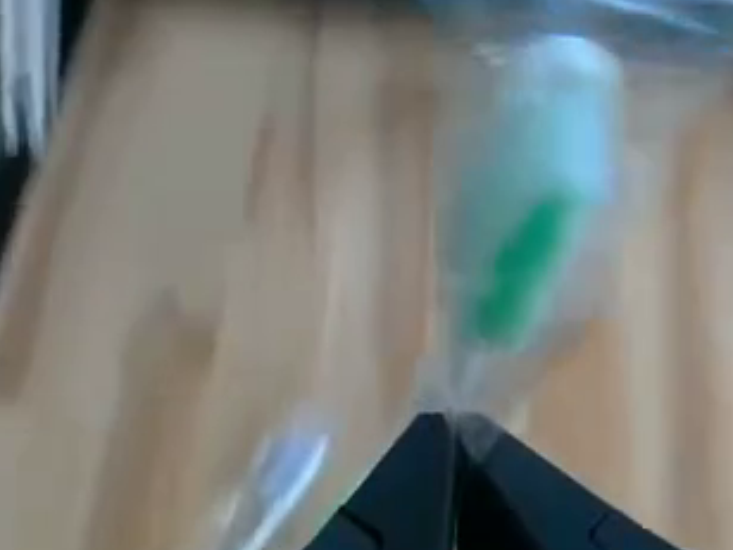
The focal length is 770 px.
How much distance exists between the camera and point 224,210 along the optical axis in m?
0.356

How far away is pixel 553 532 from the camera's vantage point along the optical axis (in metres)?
0.069

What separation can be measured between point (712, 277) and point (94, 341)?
0.280 m

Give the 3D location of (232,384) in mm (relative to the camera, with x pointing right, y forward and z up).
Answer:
(-55, 316, -45)

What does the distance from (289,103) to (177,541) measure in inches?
8.41

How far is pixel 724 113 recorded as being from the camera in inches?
16.08

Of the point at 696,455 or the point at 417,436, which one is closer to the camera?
the point at 417,436

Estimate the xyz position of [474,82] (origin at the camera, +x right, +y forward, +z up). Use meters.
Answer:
(0.056, 0.405, 0.099)

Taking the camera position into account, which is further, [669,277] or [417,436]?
[669,277]

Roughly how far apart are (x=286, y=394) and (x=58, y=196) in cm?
13.9

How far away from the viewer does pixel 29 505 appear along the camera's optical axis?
11.26 inches

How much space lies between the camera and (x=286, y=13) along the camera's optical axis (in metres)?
0.416

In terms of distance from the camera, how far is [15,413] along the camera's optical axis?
303mm

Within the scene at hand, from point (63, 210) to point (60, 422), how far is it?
9.9cm

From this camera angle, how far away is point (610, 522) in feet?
0.233

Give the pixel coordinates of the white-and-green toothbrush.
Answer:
(522, 203)

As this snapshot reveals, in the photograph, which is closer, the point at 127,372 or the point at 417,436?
the point at 417,436

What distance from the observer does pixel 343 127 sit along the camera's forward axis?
1.261ft
